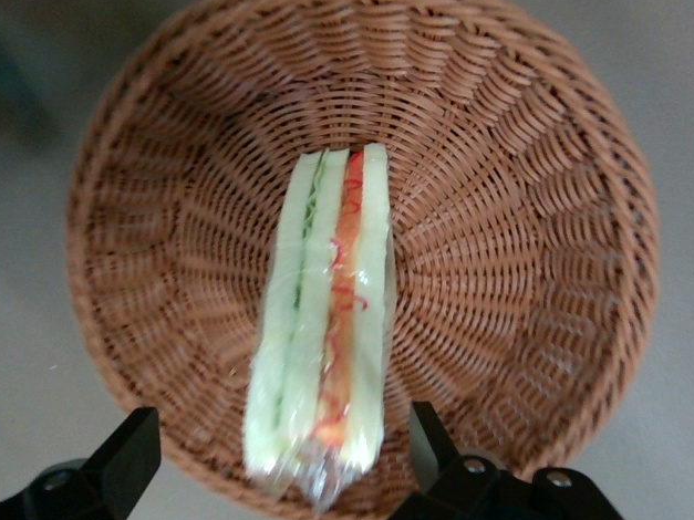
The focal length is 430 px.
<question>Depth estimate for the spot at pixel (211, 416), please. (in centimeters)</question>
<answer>It's roughly 26.3 cm from the lens.</answer>
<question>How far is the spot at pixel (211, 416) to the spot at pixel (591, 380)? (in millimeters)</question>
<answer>They're about 215 mm apart.</answer>
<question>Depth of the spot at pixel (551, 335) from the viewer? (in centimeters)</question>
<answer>23.5 cm.</answer>
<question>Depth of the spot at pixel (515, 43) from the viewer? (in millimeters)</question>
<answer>Maybe 184 mm.</answer>
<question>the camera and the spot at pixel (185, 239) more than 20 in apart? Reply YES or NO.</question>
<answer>NO.</answer>
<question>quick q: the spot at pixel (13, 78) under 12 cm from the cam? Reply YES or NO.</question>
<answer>NO.</answer>
